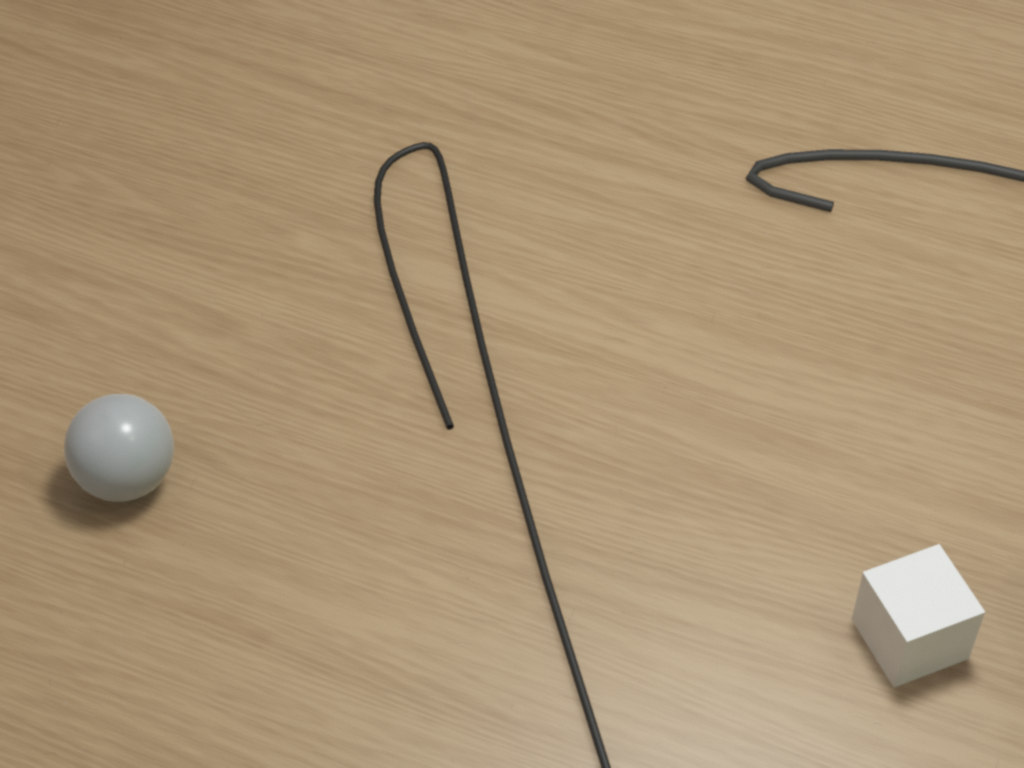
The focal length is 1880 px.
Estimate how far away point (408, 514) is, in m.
0.740
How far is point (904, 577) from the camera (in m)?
0.681
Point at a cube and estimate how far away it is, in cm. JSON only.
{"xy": [917, 615], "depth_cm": 67.1}
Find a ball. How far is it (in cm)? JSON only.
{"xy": [118, 447], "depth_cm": 71.5}
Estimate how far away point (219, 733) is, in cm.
67.9
